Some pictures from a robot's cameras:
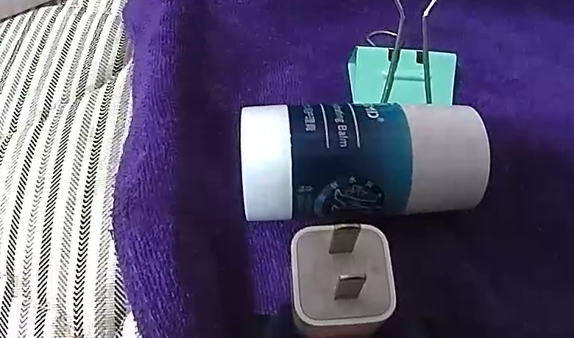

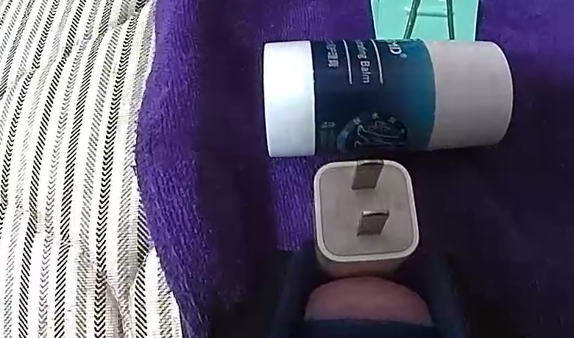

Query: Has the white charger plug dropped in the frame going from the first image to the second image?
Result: no
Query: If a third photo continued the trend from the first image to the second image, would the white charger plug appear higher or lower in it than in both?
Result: higher
